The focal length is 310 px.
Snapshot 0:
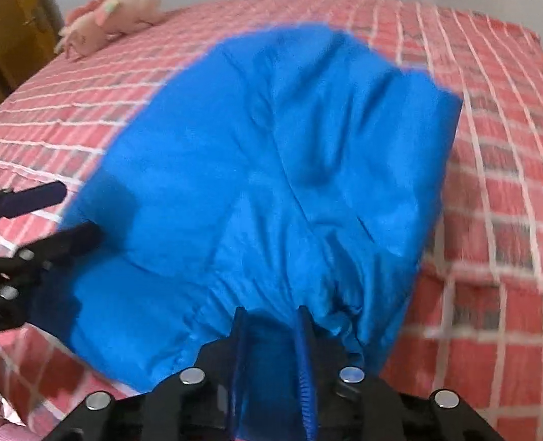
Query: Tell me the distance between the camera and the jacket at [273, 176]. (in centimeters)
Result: 15.1
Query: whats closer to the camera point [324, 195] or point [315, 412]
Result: point [315, 412]
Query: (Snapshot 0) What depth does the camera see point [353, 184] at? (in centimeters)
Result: 14.7
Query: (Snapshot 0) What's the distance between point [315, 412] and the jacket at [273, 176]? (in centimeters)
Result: 11.1
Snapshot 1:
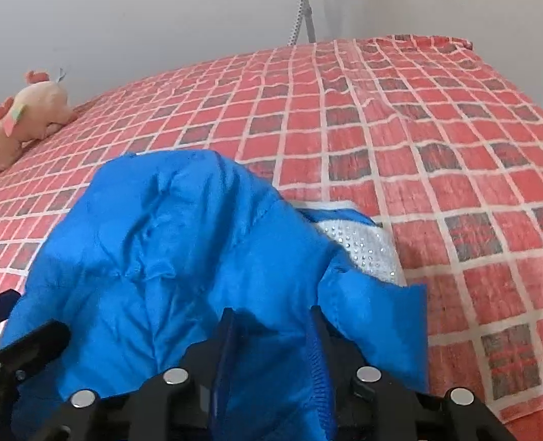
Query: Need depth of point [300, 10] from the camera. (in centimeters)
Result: 73.1
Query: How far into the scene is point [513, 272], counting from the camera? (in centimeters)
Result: 17.5
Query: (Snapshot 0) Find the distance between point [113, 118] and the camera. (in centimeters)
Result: 38.7
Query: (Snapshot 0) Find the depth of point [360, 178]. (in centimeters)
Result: 14.7
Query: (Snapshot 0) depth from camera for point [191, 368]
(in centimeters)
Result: 7.4
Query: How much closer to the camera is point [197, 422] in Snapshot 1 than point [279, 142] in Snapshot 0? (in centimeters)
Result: 9.9
